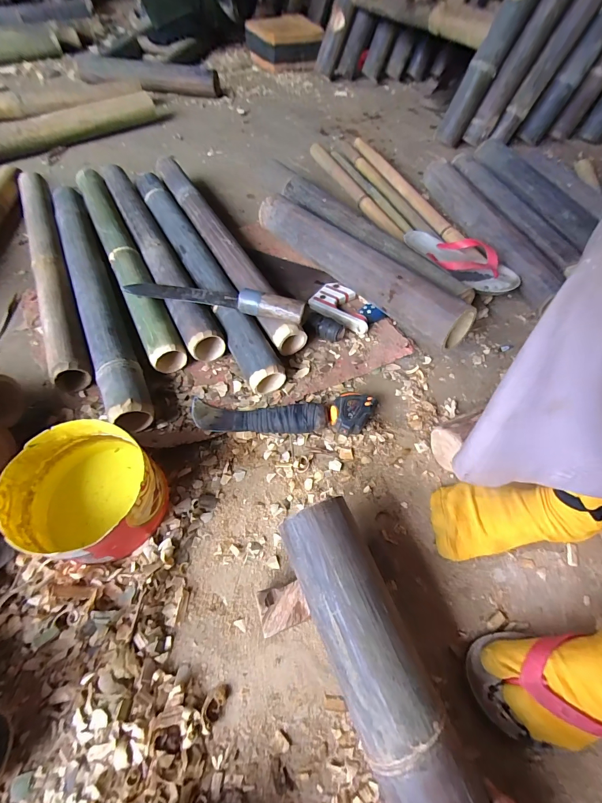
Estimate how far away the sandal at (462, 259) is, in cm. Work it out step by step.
Edge pixels: (412, 230), (511, 291)
True size across the line of sight ≈ 23.0 cm
Size in the image = √((511 - 412)² + (291 - 230)²) = 116 px
Focal length ≈ 340 px
Distance from the camera = focal length · true size / size in the image = 340 · 23.0 / 116 = 67.4 cm
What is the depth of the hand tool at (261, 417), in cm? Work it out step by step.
Edge pixels: (191, 416), (327, 419)
True size across the line of sight ≈ 20.5 cm
Size in the image = √((327 - 191)² + (419 - 416)²) = 136 px
Distance from the camera = focal length · true size / size in the image = 340 · 20.5 / 136 = 51.2 cm
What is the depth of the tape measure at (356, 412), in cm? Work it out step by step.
Edge pixels: (330, 408), (377, 408)
True size across the line of sight ≈ 7.2 cm
Size in the image = 377 - 330 = 47 px
Distance from the camera = focal length · true size / size in the image = 340 · 7.2 / 47 = 52.1 cm
